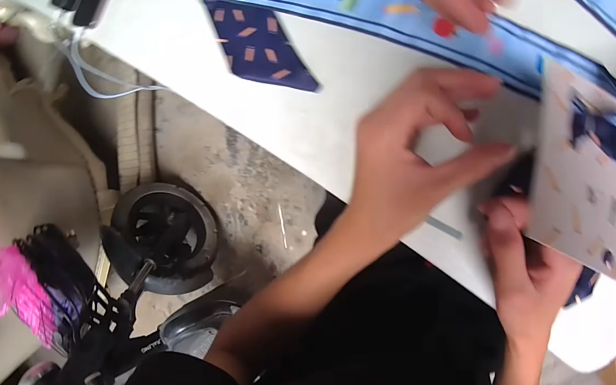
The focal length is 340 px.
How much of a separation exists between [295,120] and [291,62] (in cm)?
5.5

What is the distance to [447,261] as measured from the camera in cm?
28.1

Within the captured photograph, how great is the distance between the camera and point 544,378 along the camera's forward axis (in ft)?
2.807

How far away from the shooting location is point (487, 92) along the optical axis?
19.3 centimetres

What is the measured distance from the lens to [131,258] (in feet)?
2.722

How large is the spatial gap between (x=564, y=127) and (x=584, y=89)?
0.151ft

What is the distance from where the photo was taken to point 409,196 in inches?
8.26

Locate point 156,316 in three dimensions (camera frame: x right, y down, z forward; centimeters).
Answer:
(-68.5, 52.4, 130.5)

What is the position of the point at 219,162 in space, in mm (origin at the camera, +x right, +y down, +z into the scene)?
(-315, -113, 1171)

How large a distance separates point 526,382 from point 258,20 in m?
0.436

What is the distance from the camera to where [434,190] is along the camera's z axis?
0.205 meters

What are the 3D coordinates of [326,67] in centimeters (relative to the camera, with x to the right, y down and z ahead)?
(1.6, -11.6, 29.4)

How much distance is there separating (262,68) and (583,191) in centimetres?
28.2

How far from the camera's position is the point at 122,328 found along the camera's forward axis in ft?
2.384

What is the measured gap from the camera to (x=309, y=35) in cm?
29.2

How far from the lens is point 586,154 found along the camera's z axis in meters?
0.138
